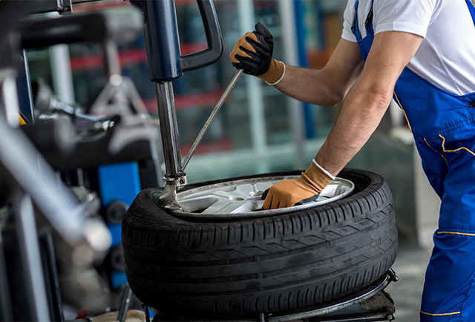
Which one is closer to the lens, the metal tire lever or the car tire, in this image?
The car tire
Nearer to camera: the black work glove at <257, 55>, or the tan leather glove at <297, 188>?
The tan leather glove
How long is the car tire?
0.56m
